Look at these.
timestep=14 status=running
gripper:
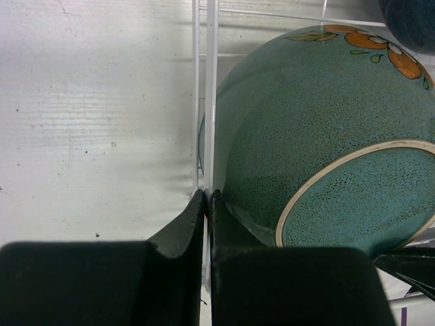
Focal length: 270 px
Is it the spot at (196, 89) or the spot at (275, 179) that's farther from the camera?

spot at (196, 89)

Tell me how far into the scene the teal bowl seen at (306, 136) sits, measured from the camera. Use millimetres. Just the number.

118

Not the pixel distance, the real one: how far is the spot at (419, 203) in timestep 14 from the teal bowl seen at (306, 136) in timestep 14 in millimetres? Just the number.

75

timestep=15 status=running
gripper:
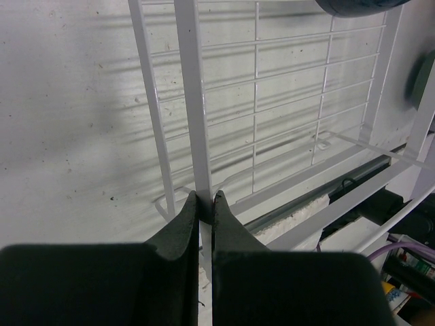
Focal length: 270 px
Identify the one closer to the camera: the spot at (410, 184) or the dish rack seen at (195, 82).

dish rack seen at (195, 82)

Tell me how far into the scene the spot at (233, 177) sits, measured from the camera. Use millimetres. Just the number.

284

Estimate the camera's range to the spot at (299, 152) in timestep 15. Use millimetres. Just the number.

336

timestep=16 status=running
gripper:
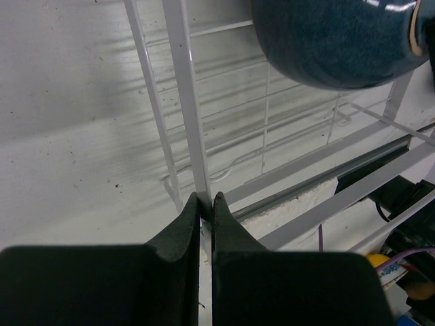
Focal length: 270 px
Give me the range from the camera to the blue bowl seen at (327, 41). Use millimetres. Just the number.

129

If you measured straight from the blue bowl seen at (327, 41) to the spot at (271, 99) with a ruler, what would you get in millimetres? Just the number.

125

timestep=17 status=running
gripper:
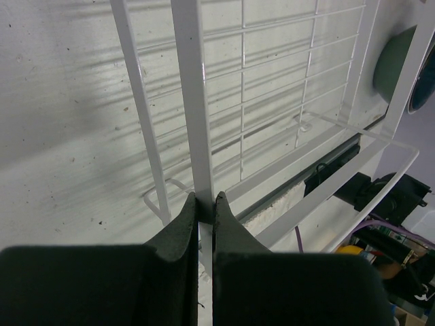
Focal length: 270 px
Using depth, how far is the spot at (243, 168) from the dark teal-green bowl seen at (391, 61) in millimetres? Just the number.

336

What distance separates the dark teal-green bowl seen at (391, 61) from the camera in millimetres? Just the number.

439

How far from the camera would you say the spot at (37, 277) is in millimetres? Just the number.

32

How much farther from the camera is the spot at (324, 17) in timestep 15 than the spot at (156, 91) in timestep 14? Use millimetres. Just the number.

59

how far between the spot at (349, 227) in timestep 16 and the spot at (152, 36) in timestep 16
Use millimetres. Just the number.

597

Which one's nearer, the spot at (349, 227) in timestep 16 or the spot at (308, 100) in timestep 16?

spot at (308, 100) in timestep 16

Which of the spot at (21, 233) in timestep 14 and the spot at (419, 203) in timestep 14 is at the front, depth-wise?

spot at (419, 203) in timestep 14

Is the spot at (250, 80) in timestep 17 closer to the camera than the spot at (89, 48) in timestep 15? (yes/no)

no

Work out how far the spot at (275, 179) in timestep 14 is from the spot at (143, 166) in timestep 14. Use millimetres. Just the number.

145

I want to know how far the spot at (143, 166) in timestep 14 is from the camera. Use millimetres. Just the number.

233

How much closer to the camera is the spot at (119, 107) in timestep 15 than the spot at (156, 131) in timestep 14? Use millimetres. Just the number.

37

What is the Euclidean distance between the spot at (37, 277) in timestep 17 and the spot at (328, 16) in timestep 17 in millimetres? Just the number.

360

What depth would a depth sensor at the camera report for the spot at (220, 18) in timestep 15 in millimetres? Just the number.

204

